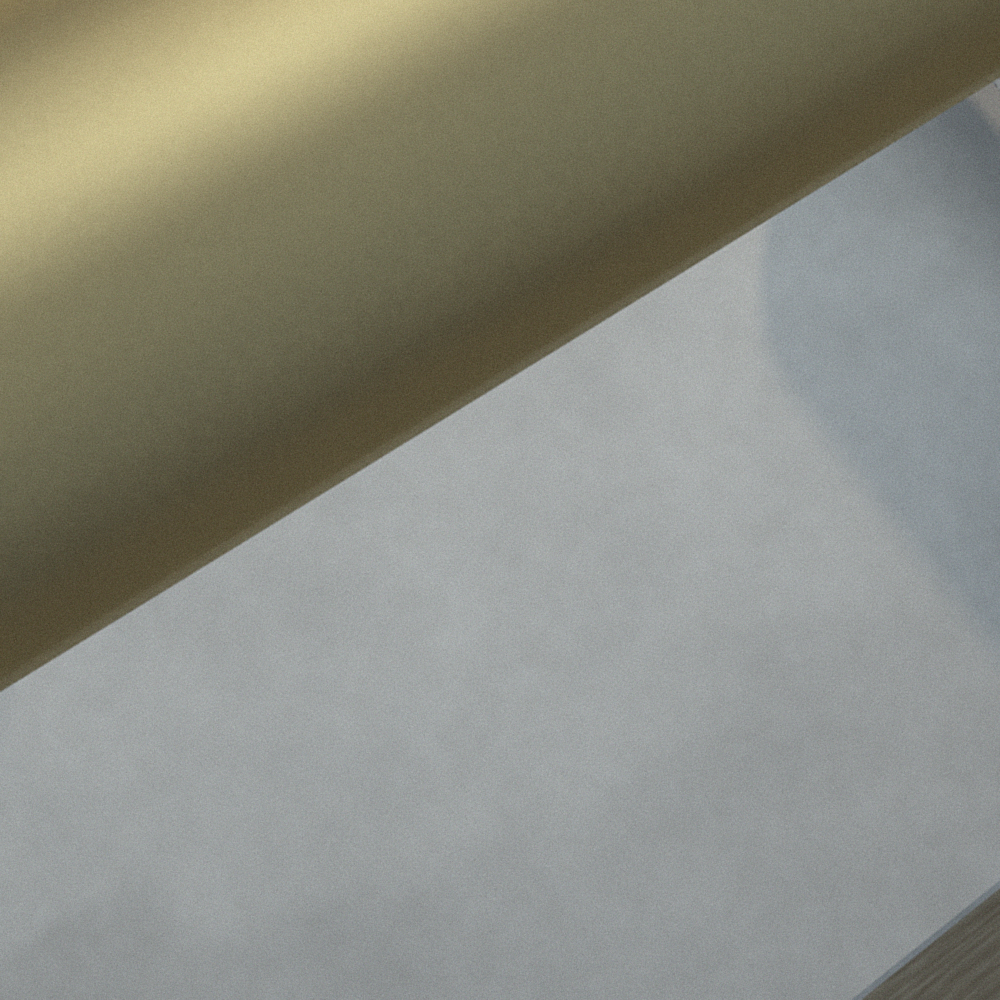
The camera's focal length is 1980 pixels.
* **closest between the surface at column 495, row 65 and the surface at column 945, row 616:** The surface at column 495, row 65
* **farther item, the surface at column 361, row 12 vs the surface at column 594, row 817:** The surface at column 594, row 817
* **spatial distance the surface at column 361, row 12 to the surface at column 495, row 65:** 1.4 centimeters
* **the surface at column 272, row 66 depth:** 18.1 centimeters
